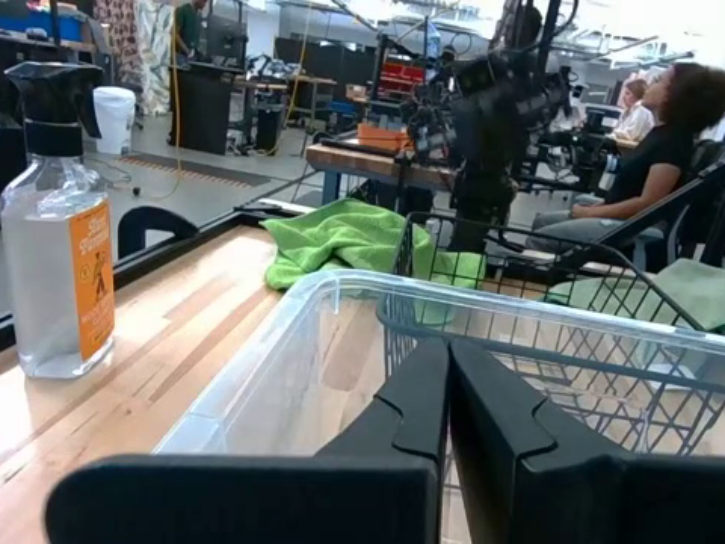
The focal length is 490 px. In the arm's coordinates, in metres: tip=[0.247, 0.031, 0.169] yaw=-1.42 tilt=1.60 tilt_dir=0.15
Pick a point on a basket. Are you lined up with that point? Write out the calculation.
Basket: at (586, 327)
Spot straight below the gripper: below the image
Offset right in the image ≈ 0.092 m
Offset up in the image ≈ 0.137 m
Image right, in the arm's axes = (cos(yaw), sin(yaw)) = (cos(-1.42), sin(-1.42)) = (0.150, -0.989)
Image up, in the arm's axes = (-sin(yaw), cos(yaw)) = (0.989, 0.150)
Move = offset right × image right + offset up × image up = 0.092 × (0.150, -0.989) + 0.137 × (0.989, 0.150) = (0.149, -0.070) m
Target = tip + move = (0.247, 0.031) + (0.149, -0.070) = (0.396, -0.039) m
Distance to move = √(0.149² + (-0.070)²) = 0.165 m
Lined up (within 0.02 m)? 0.165 ≥ 0.02, so no
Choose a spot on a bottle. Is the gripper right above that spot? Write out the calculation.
Bottle: at (59, 227)
Spot straight below the gripper: below the image
Offset right in the image ≈ -0.240 m
Offset up in the image ≈ 0.223 m
Image right, in the arm's axes = (cos(yaw), sin(yaw)) = (cos(-1.42), sin(-1.42)) = (0.150, -0.989)
Image up, in the arm's axes = (-sin(yaw), cos(yaw)) = (0.989, 0.150)
Move = offset right × image right + offset up × image up = -0.240 × (0.150, -0.989) + 0.223 × (0.989, 0.150) = (0.185, 0.271) m
Target = tip + move = (0.247, 0.031) + (0.185, 0.271) = (0.432, 0.302) m
Distance to move = √(0.185² + 0.271²) = 0.328 m
Lined up (within 0.02 m)? 0.328 ≥ 0.02, so no
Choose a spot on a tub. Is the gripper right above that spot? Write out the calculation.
Tub: at (524, 340)
Spot straight below the gripper: below the image
Offset right in the image ≈ 0.062 m
Offset up in the image ≈ 0.139 m
Image right, in the arm's axes = (cos(yaw), sin(yaw)) = (cos(-1.42), sin(-1.42)) = (0.150, -0.989)
Image up, in the arm's axes = (-sin(yaw), cos(yaw)) = (0.989, 0.150)
Move = offset right × image right + offset up × image up = 0.062 × (0.150, -0.989) + 0.139 × (0.989, 0.150) = (0.147, -0.040) m
Target = tip + move = (0.247, 0.031) + (0.147, -0.040) = (0.394, -0.009) m
Distance to move = √(0.147² + (-0.040)²) = 0.152 m
Lined up (within 0.02 m)? 0.152 ≥ 0.02, so no
